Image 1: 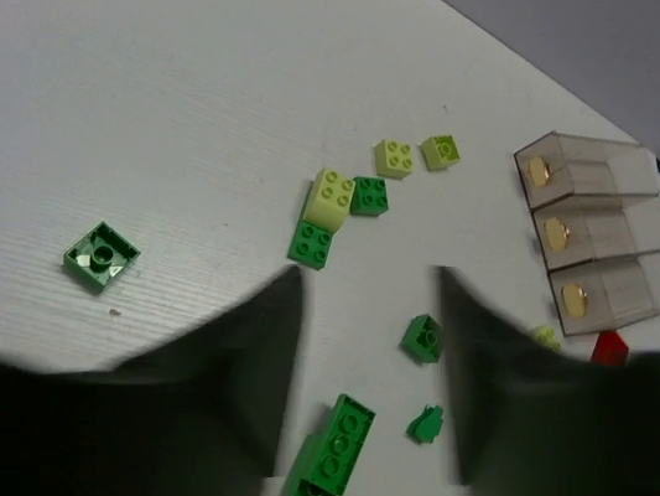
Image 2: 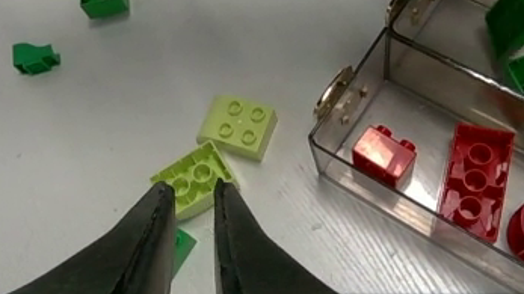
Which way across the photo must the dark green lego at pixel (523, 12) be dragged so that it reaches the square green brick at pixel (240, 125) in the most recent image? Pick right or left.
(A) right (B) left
(B)
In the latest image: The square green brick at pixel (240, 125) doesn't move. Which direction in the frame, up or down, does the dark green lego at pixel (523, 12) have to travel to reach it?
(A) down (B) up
(A)
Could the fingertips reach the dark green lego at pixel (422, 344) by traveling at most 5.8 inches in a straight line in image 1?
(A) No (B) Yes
(A)
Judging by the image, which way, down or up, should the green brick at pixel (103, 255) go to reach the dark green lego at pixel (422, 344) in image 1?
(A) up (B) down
(B)
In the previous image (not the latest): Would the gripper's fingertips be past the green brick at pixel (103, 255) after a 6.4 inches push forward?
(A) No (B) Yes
(B)
